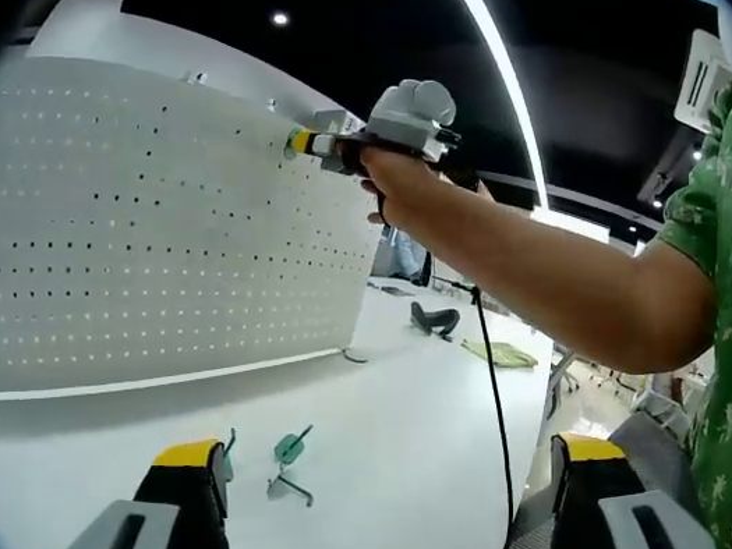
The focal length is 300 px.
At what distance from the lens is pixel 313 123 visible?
10.086ft

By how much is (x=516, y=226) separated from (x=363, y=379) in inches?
15.38

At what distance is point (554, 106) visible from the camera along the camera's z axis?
2.288m

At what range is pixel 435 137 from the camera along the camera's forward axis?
0.261 metres

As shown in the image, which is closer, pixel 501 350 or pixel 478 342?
pixel 501 350

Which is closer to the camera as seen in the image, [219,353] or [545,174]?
[219,353]

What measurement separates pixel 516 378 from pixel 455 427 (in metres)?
0.388

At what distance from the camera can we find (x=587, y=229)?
4500 mm

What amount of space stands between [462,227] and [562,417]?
9.350ft

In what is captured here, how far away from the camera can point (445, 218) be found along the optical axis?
0.761 feet

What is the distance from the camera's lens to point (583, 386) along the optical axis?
2.938 m

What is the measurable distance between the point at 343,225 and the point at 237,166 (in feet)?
0.729

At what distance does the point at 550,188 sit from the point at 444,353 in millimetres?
4762

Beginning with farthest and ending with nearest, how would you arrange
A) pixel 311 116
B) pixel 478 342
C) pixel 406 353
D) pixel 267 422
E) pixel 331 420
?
pixel 311 116, pixel 478 342, pixel 406 353, pixel 331 420, pixel 267 422

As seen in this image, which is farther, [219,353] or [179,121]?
[219,353]

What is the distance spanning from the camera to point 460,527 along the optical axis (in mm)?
201

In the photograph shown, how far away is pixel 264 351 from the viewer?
0.443m

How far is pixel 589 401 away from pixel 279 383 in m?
3.640

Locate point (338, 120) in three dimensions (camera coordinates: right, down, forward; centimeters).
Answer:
(-30.8, -162.0, 278.6)

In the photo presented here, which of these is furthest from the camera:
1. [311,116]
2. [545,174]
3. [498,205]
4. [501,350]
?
[545,174]

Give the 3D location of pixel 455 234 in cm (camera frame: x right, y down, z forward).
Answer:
(7.1, -3.3, 22.9)

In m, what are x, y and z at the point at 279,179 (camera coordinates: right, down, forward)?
(-0.120, -0.133, 0.381)

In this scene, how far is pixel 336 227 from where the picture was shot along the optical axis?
494 millimetres
